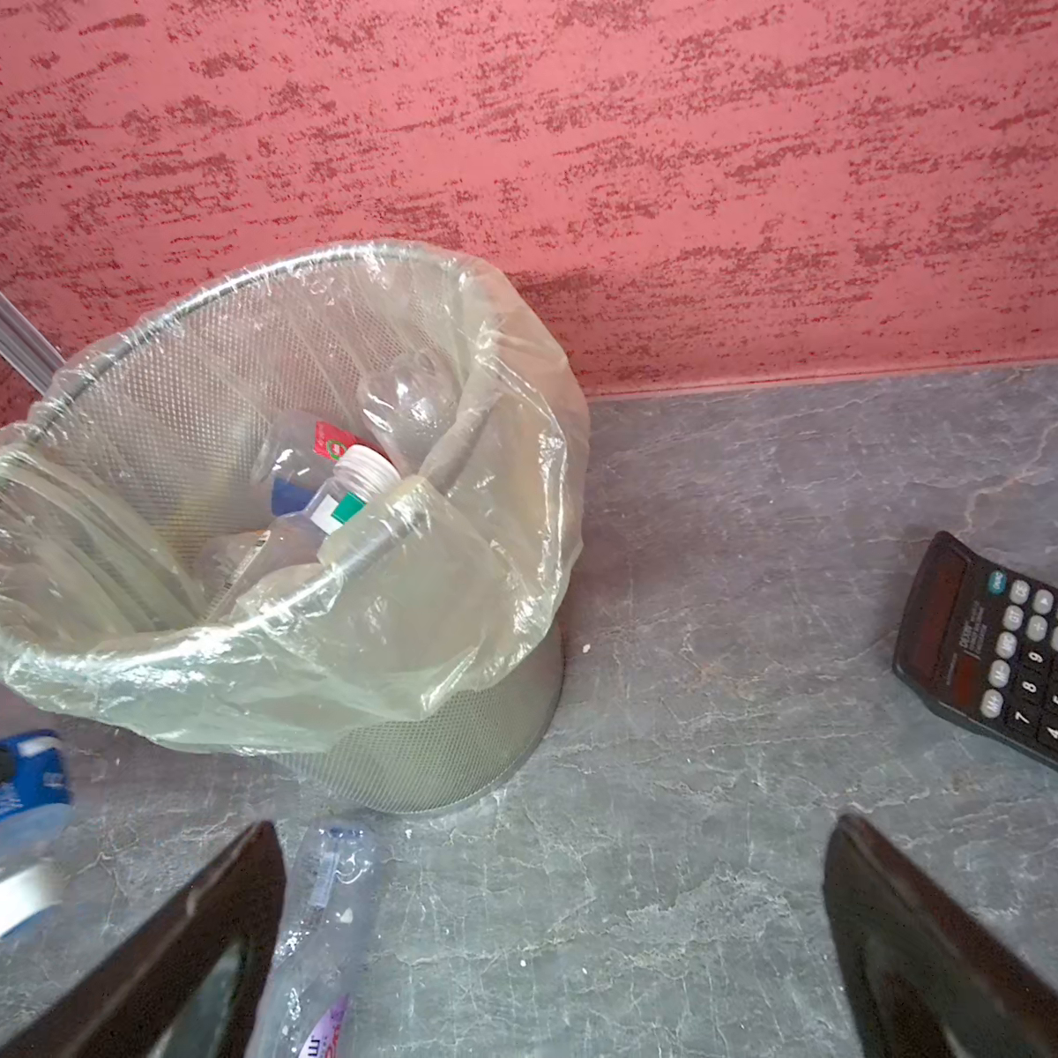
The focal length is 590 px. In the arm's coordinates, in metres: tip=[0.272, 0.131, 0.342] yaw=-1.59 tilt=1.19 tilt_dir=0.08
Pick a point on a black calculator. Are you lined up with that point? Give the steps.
Black calculator: at (1024, 663)
Where the gripper would land if lowered straight down: (688, 1014)
Error right in the picture ≈ 0.241 m
Error up in the picture ≈ 0.165 m
Picture right, in the arm's axes = (cos(yaw), sin(yaw)) = (cos(-1.59), sin(-1.59)) = (-0.019, -1.000)
Picture up, in the arm's axes = (-sin(yaw), cos(yaw)) = (1.000, -0.019)
Move = error right × picture right + error up × picture up = 0.241 × (-0.019, -1.000) + 0.165 × (1.000, -0.019) = (0.160, -0.244) m
Goal = tip + move = (0.272, 0.131) + (0.160, -0.244) = (0.432, -0.113) m
Length of the move = √(0.160² + (-0.244)²) = 0.292 m
Lined up (within 0.02 m)? 0.292 ≥ 0.02, so no
